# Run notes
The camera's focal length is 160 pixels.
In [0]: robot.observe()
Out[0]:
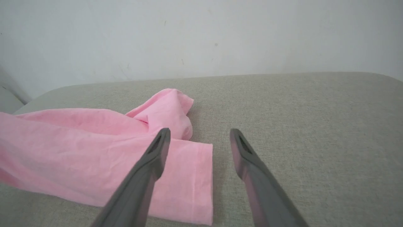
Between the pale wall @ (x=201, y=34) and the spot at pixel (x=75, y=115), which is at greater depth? The pale wall @ (x=201, y=34).
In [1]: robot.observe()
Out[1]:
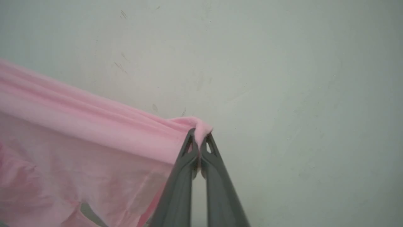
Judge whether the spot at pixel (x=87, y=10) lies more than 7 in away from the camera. Yes.
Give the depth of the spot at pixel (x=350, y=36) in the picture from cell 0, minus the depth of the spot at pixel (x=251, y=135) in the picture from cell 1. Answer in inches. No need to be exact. 4 in.
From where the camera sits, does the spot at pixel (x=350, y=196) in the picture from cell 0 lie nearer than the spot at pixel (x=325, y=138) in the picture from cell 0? Yes.
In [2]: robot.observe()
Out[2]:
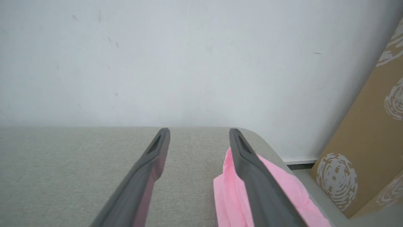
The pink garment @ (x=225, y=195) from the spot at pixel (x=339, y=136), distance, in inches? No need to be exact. About 26 in.
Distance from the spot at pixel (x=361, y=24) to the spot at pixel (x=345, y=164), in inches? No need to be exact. About 20 in.
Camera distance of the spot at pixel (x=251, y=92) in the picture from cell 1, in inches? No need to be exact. About 11 in.
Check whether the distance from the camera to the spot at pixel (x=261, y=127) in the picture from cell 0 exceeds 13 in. No.
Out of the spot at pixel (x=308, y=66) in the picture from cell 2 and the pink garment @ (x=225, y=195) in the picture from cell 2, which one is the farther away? The spot at pixel (x=308, y=66) in the picture from cell 2.
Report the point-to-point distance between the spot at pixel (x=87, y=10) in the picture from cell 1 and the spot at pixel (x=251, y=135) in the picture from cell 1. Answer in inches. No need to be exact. About 15 in.
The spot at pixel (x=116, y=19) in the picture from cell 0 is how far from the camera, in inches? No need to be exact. About 20 in.
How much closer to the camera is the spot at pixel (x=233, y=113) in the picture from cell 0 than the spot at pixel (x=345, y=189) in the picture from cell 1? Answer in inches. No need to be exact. 2 in.
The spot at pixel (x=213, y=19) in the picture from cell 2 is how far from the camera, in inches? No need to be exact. About 17 in.
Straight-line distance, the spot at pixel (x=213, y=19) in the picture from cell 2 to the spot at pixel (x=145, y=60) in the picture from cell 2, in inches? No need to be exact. About 9 in.
